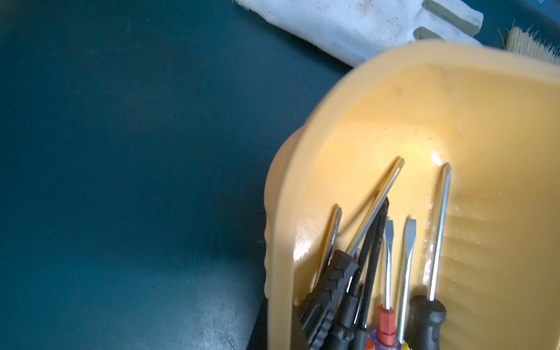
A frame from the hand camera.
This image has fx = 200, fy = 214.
### hey which is further back, the point at (309, 231) or the point at (258, 328)
the point at (309, 231)

### What distance separates the point at (139, 253) from the camera? Report lengths in mm. Roughly is fine.
128 millimeters

### How far away does the point at (205, 117) sit from the point where this was shot? Report lengths in mm. Roughly is fine.
143 millimeters

